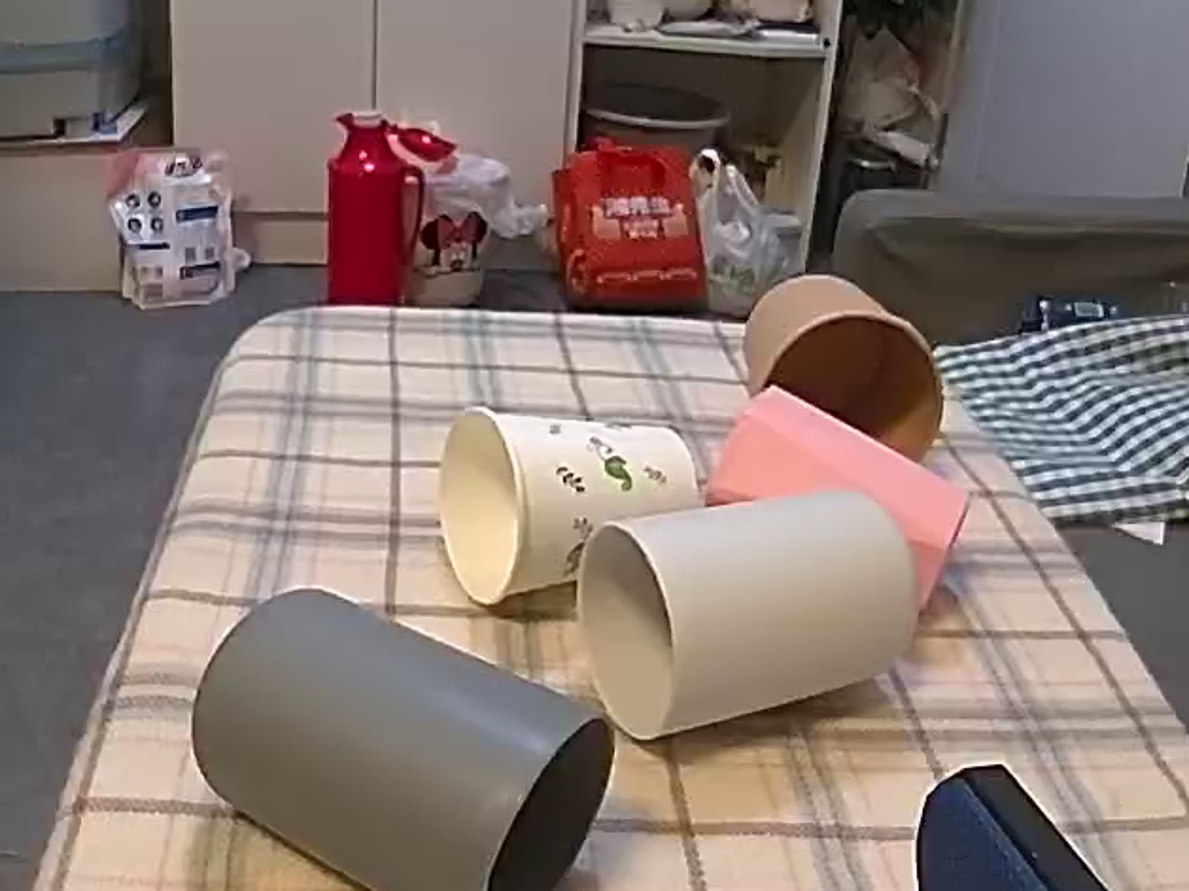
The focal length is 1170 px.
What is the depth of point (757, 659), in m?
0.345
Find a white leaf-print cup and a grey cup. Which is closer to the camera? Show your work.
White leaf-print cup: pixel (558, 500), depth ≈ 40.7 cm
Grey cup: pixel (397, 787), depth ≈ 27.9 cm
Depths: 27.9 < 40.7
Answer: grey cup
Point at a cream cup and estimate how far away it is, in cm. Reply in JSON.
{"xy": [757, 613], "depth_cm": 34.6}
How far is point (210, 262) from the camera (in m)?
1.941
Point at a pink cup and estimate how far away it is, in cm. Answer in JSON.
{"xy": [857, 466], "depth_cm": 42.6}
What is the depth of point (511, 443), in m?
0.408
